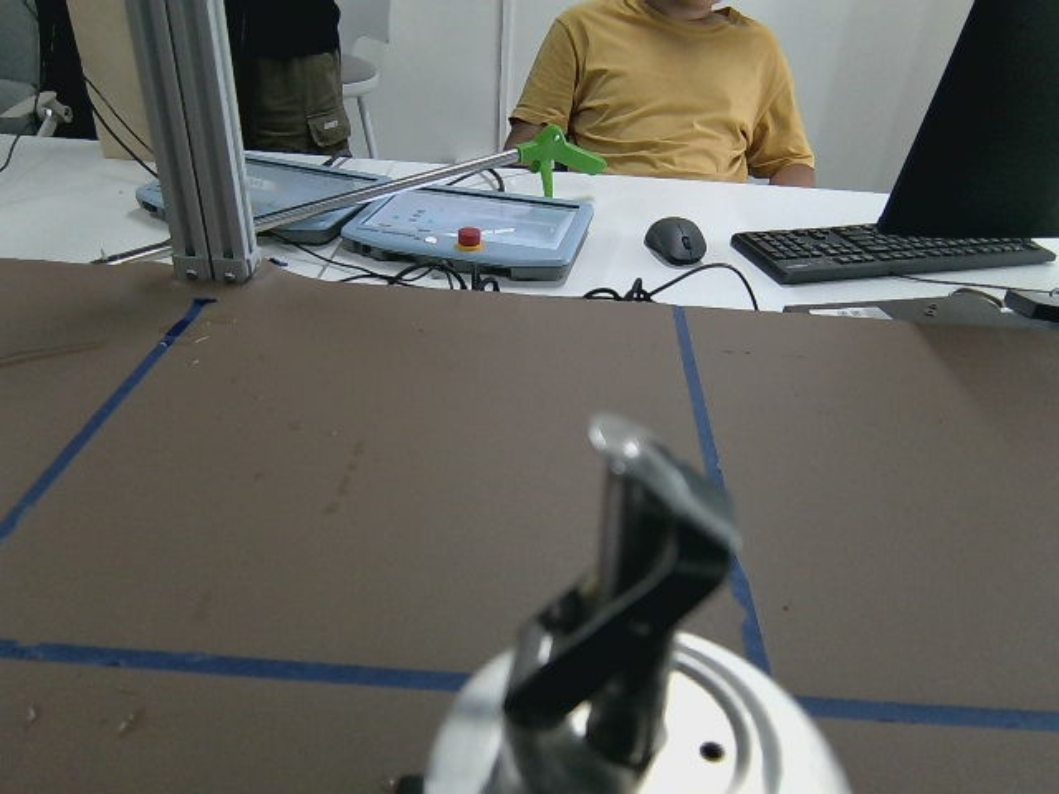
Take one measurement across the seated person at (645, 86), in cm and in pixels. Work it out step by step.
Physical size ≈ 52.1 cm
Edges: (527, 80), (794, 95)
Size in pixels = √((794 − 527)² + (95 − 80)²) = 267 px
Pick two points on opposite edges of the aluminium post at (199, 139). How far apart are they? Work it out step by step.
Physical size ≈ 6.5 cm
Edges: (155, 146), (240, 134)
Size in pixels = √((240 − 155)² + (146 − 134)²) = 86 px
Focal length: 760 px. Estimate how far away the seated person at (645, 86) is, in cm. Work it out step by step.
Depth = focal length × physical size ÷ size in pixels = 760 × 52.1 ÷ 267 = 148.3 cm
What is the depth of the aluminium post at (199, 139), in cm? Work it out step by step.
Depth = focal length × physical size ÷ size in pixels = 760 × 6.5 ÷ 86 = 57.4 cm
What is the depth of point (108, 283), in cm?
65.3
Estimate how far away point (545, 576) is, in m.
0.405
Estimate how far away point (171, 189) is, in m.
0.609
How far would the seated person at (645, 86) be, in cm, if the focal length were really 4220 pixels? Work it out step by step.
Depth = focal length × physical size ÷ size in pixels = 4220 × 52.1 ÷ 267 = 823.5 cm
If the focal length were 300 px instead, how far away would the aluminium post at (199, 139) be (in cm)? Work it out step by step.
Depth = focal length × physical size ÷ size in pixels = 300 × 6.5 ÷ 86 = 22.7 cm
